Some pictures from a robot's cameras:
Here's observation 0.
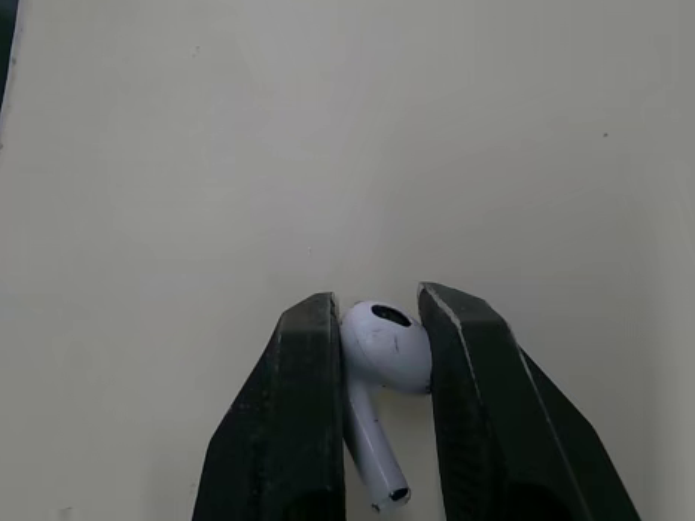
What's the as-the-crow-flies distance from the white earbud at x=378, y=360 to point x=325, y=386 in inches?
0.7 inches
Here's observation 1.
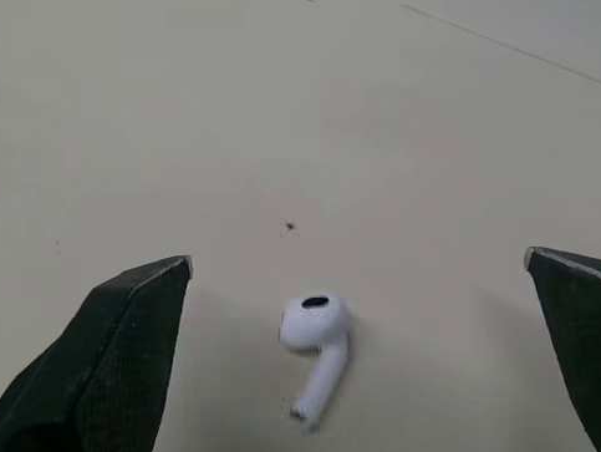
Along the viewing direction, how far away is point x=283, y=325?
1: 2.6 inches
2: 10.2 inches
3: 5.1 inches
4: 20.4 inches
3
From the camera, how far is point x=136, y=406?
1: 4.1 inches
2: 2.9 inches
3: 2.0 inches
2
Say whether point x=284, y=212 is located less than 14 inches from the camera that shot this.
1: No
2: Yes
2
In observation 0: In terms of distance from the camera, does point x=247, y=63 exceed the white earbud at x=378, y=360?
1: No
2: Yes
2
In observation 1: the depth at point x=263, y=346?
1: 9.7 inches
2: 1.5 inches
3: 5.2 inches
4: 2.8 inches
3
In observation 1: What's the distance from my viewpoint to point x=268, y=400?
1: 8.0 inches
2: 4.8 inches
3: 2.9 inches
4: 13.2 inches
2
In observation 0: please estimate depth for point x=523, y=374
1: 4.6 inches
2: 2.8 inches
2
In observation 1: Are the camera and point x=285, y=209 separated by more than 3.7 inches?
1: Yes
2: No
1
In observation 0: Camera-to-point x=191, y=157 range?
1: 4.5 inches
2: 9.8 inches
1
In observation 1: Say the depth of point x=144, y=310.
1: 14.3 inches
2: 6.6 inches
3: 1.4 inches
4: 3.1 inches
4
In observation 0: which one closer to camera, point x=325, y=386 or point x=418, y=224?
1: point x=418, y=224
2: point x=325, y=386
2
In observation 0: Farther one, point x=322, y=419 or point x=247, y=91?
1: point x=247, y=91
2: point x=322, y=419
1
